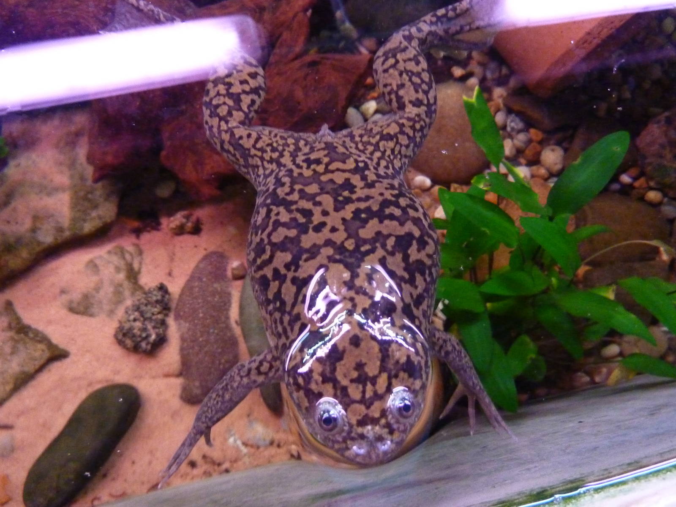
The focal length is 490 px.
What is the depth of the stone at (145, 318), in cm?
33.7
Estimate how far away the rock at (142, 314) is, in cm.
33.7
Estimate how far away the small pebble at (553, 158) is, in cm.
38.7
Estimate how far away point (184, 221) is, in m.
0.33
